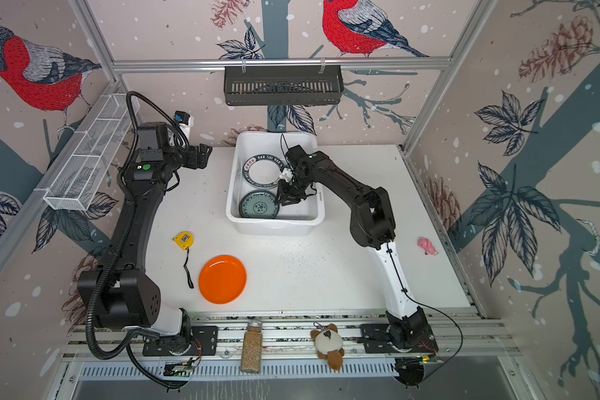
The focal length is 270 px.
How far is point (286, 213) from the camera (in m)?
1.005
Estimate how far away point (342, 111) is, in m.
1.140
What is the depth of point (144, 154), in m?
0.595
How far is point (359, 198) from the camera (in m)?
0.628
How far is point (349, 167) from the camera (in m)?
1.148
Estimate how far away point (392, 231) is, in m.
0.649
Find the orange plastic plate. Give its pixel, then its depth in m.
(223, 279), 0.846 m
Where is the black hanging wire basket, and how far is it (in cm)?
(290, 85), 108.2 cm
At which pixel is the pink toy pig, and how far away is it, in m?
(425, 244), 0.906 m
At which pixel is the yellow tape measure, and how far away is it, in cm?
(185, 239), 92.5 cm
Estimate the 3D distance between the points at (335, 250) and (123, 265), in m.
0.693
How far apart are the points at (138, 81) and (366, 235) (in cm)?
95.2
